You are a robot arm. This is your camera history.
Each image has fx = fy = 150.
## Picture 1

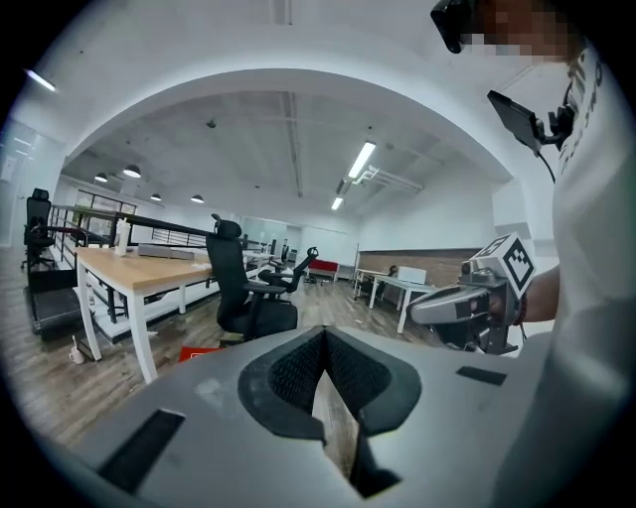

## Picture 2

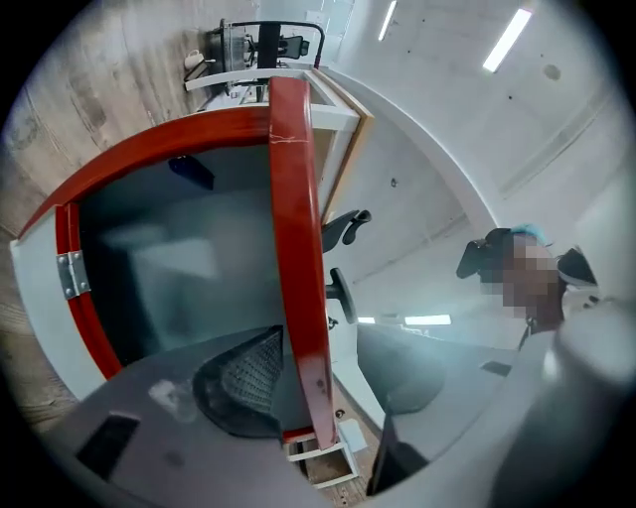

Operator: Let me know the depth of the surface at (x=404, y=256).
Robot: around 3.59 m
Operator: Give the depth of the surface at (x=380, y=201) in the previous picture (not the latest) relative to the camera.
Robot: around 4.69 m
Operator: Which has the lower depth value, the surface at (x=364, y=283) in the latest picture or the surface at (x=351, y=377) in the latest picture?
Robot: the surface at (x=351, y=377) in the latest picture
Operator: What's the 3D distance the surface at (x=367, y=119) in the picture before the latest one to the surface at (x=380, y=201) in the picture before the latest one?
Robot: around 2.95 m
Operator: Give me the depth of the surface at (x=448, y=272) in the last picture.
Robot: around 2.47 m
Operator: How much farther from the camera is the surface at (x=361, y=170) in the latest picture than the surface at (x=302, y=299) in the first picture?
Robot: 1.82 m
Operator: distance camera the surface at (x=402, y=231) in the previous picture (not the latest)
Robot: around 3.40 m
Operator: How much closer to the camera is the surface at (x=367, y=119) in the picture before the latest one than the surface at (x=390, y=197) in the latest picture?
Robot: 1.81 m
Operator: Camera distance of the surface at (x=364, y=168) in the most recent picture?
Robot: around 4.63 m
